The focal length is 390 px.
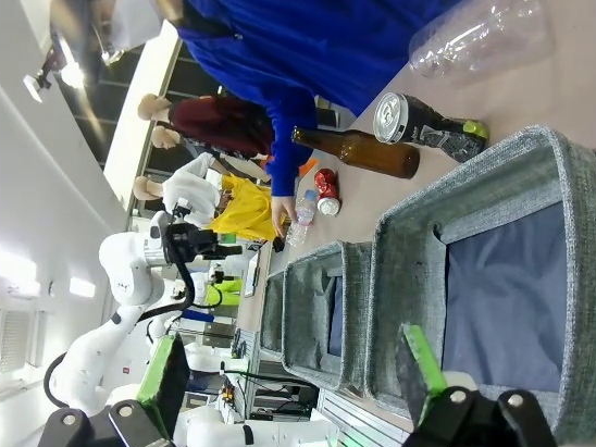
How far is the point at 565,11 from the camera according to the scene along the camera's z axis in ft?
0.956

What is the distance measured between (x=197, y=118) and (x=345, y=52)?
1463 mm

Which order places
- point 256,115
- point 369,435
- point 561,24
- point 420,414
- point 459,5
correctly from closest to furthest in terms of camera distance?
1. point 420,414
2. point 561,24
3. point 459,5
4. point 369,435
5. point 256,115

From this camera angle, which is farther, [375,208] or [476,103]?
[375,208]

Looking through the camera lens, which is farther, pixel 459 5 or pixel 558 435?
pixel 459 5

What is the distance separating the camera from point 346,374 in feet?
1.666

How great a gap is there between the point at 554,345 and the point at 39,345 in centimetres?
382.4

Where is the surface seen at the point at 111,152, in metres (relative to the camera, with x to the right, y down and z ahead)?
(-2.523, -0.978, 4.903)

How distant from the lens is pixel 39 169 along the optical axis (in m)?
2.798

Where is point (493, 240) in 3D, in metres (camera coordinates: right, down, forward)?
(0.203, 0.017, 0.377)

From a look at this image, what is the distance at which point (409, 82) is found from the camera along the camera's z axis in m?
0.643

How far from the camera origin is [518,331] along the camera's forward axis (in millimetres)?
316

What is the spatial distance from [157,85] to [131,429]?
552.8 centimetres

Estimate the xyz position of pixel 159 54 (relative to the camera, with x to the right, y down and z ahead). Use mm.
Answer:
(-1863, -2313, 4822)

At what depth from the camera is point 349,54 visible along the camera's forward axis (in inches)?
27.42

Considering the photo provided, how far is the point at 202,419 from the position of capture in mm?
920

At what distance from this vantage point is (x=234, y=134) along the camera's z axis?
6.923 ft

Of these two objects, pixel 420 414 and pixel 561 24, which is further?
pixel 561 24

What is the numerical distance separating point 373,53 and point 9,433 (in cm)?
347.6

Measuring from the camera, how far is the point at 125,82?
4.723 meters

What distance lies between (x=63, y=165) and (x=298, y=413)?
302.1 cm

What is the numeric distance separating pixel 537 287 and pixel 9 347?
333.9cm

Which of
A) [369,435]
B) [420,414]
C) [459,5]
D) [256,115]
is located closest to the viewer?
[420,414]
